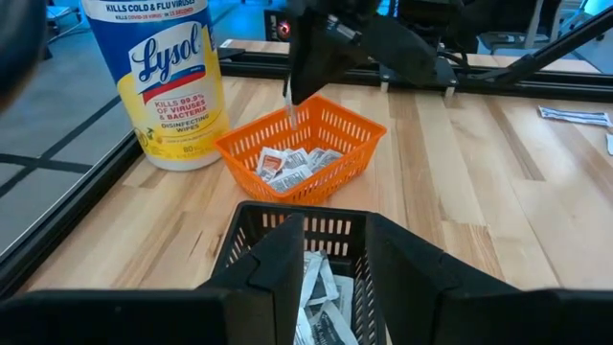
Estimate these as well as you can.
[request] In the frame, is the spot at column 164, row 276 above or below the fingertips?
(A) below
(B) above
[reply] A
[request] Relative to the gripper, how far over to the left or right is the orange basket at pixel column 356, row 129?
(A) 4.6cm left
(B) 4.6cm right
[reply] B
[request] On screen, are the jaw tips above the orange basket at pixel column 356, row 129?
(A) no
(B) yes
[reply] A
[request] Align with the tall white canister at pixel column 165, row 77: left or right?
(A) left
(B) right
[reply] A
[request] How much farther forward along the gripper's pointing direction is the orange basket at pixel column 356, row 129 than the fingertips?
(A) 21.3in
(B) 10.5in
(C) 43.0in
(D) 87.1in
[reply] B
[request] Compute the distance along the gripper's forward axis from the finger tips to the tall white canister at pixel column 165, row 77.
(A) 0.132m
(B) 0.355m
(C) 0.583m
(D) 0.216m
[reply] D
